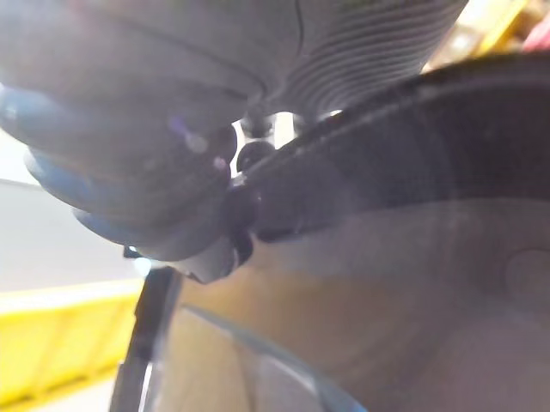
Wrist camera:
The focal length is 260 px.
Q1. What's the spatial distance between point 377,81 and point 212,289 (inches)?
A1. approx 5.0 in

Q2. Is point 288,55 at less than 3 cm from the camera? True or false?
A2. False

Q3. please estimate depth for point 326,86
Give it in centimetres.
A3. Depth: 8.4 cm.

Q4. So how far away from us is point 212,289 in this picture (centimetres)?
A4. Point 212,289 sits about 15.0 cm away.

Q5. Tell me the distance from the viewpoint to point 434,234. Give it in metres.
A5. Maybe 0.102 m.

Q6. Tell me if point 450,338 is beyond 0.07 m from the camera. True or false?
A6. True

